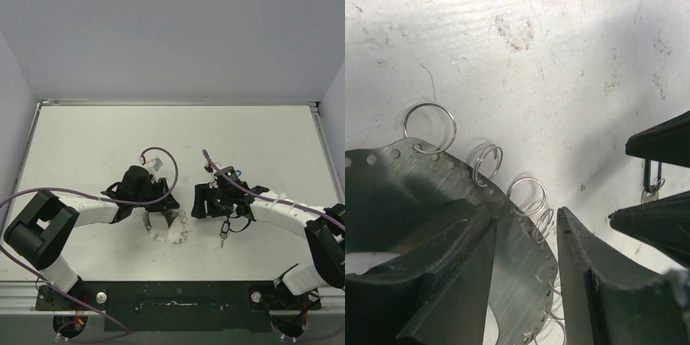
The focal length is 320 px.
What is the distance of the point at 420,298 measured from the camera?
59 mm

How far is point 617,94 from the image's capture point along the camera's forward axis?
0.761 ft

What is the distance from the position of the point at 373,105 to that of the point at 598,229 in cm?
18.1

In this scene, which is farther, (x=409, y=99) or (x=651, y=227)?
(x=651, y=227)

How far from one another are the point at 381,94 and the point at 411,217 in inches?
2.25

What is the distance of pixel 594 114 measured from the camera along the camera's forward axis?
0.220 meters

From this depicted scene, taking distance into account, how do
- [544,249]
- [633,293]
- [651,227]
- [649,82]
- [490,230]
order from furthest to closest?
[649,82], [544,249], [651,227], [490,230], [633,293]

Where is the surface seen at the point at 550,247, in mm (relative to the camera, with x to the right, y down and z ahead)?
(22, 51, 213)

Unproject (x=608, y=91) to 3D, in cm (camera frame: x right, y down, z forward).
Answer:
(6.6, -5.9, 22.6)

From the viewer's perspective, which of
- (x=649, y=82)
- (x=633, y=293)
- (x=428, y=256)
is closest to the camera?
(x=633, y=293)

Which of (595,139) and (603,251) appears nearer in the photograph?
(603,251)

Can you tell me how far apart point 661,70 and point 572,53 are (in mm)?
111

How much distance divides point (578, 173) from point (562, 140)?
0.028m

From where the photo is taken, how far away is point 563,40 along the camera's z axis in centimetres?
19.3

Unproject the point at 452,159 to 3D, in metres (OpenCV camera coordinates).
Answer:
(-0.032, -0.007, 0.160)

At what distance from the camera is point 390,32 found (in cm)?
13.4

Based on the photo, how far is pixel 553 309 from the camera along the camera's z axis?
0.225m

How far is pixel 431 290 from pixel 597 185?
0.187 metres

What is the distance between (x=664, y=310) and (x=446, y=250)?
0.222ft

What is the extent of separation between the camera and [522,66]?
17.7 cm

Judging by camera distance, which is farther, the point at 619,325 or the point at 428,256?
the point at 428,256

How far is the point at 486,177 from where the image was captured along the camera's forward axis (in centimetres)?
17.4

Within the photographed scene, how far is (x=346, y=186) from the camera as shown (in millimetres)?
133
